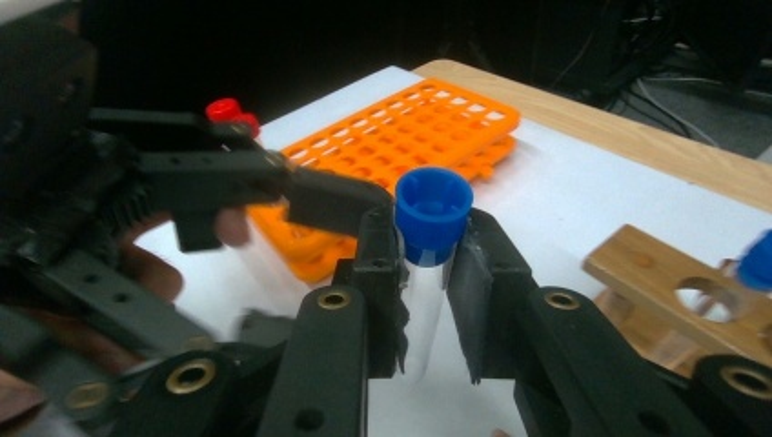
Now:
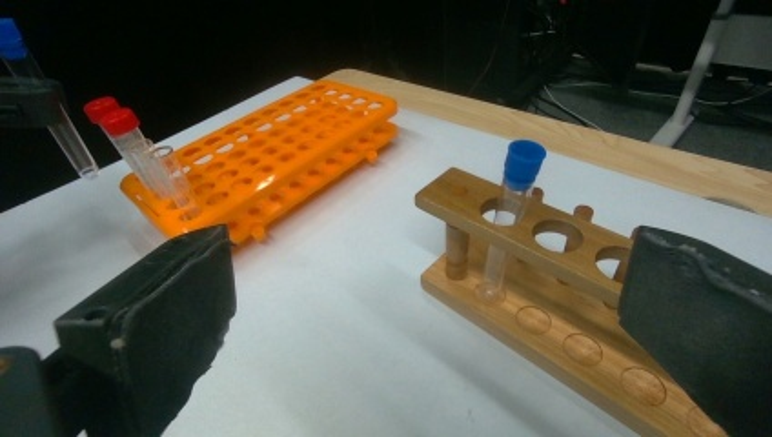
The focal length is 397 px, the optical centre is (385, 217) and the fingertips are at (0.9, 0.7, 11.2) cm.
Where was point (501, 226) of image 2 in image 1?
[713, 323]
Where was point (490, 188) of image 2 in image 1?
[687, 264]
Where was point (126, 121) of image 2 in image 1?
[249, 129]
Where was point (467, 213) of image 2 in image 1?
[661, 296]
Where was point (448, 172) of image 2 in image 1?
[623, 230]
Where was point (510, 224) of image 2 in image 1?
[723, 321]
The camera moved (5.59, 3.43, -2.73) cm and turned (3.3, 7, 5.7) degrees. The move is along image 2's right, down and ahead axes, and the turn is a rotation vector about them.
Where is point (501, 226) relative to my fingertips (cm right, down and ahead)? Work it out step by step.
Same point in image 1: (713, 323)
Lens distortion: small
With the camera's turn undone = (713, 323) rotated by (-3.3, -7, -5.7) degrees = (651, 309)
Parallax in x = 651 - 501 = 150 px
Pixels from centre = 651 - 385 = 266 px
Depth = (focal length * move right - pixels from centre * move ahead) / parallax = (397 * 5.59 - 266 * (-2.73)) / 150 = (2219.23 - (-726.18)) / 150 = 2945.41 / 150 = 19.6 cm
Right of the camera = (x - centre x) * depth / focal length = (501 - 385) * 19.6 / 397 = 5.7 cm
Down from the camera = (y - centre y) * depth / focal length = (226 - 217) * 19.6 / 397 = 0.4 cm
From the fingertips = (right, down, depth) - fingertips = (5.7, 0.4, 19.6) - (0.9, 0.7, 11.2) = (4.8, -0.3, 8.4) cm
If I closed now, would that point be between the fingertips? no
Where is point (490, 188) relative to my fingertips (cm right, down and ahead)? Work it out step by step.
Same point in image 1: (687, 264)
Lens distortion: small
With the camera's turn undone = (687, 264) rotated by (-3.3, -7, -5.7) degrees = (622, 257)
Parallax in x = 622 - 490 = 132 px
Pixels from centre = 622 - 385 = 237 px
Depth = (focal length * move right - pixels from centre * move ahead) / parallax = (397 * 5.59 - 237 * (-2.73)) / 132 = (2219.23 - (-647.01)) / 132 = 2866.24 / 132 = 21.7 cm
Right of the camera = (x - centre x) * depth / focal length = (490 - 385) * 21.7 / 397 = 5.7 cm
Down from the camera = (y - centre y) * depth / focal length = (188 - 217) * 21.7 / 397 = -1.6 cm
From the fingertips = (right, down, depth) - fingertips = (5.7, -1.6, 21.7) - (0.9, 0.7, 11.2) = (4.8, -2.3, 10.5) cm
If I closed now, would that point be between the fingertips? no
